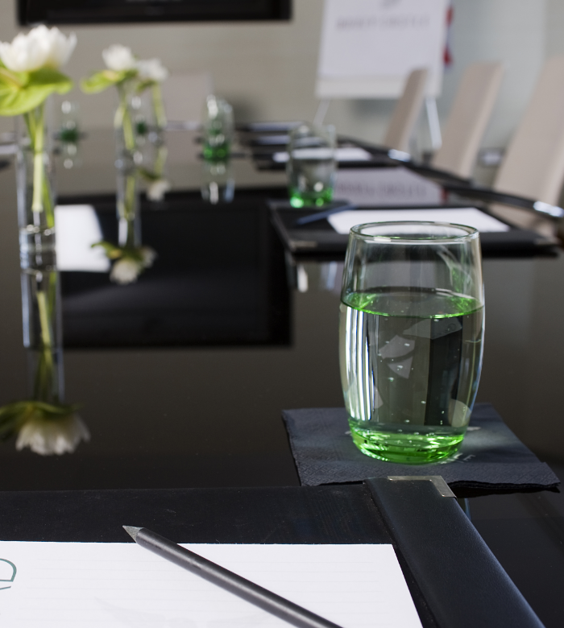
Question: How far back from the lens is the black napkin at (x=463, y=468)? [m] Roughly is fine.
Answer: About 0.59 meters

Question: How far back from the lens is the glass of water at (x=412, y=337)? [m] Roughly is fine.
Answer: About 0.59 meters

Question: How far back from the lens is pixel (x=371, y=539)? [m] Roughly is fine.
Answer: About 0.54 meters

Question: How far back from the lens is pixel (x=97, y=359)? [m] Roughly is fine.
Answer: About 0.72 meters

